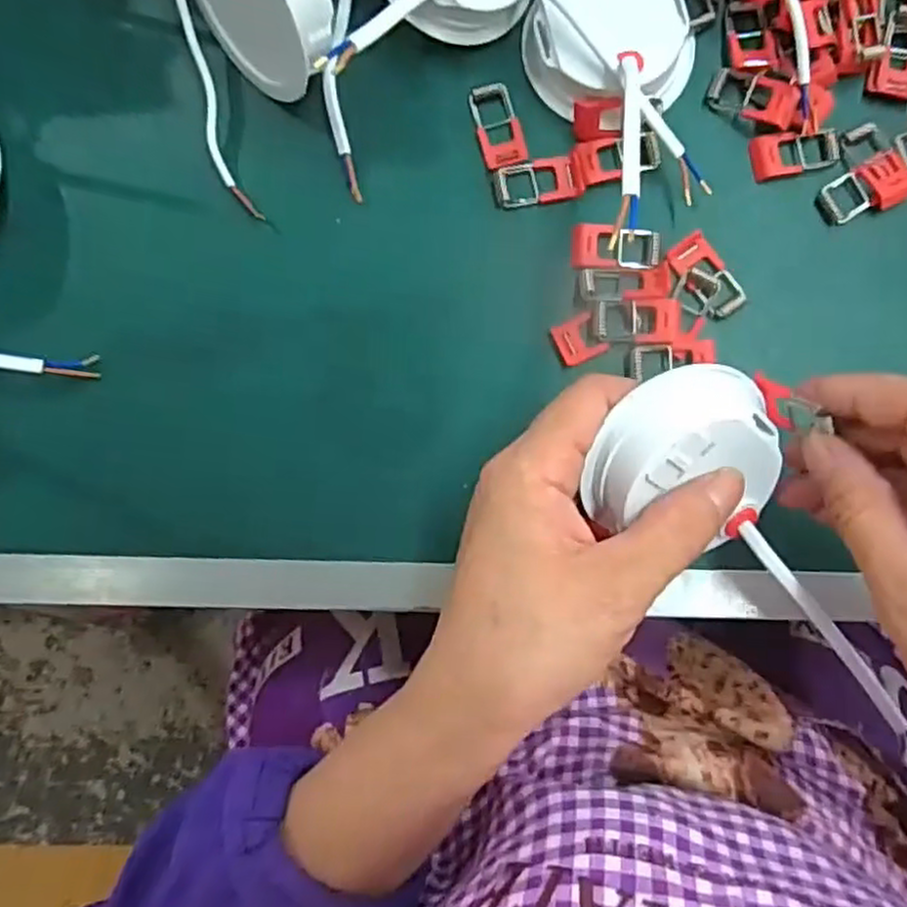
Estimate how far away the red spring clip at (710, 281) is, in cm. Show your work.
Edge pixels: (674, 245), (727, 317)
True size: about 3.8 cm
Size in pixels = sqrt((727 - 674)^2 + (317 - 245)^2) = 89 px
Focal length: about 740 px
Depth = focal length * true size / size in pixels = 740 * 3.8 / 89 = 31.6 cm
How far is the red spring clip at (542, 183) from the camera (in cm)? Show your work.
Edge pixels: (493, 191), (574, 175)
True size: about 3.5 cm
Size in pixels = sqrt((574 - 493)^2 + (191 - 175)^2) = 83 px
Depth = focal length * true size / size in pixels = 740 * 3.5 / 83 = 31.2 cm
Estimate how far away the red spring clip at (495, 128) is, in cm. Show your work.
Edge pixels: (484, 85), (509, 166)
True size: about 3.6 cm
Size in pixels = sqrt((509 - 484)^2 + (166 - 85)^2) = 85 px
Depth = focal length * true size / size in pixels = 740 * 3.6 / 85 = 31.3 cm
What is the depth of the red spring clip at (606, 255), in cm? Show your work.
Edge pixels: (571, 246), (660, 248)
True size: about 3.8 cm
Size in pixels = sqrt((660 - 571)^2 + (248 - 246)^2) = 89 px
Depth = focal length * true size / size in pixels = 740 * 3.8 / 89 = 31.6 cm
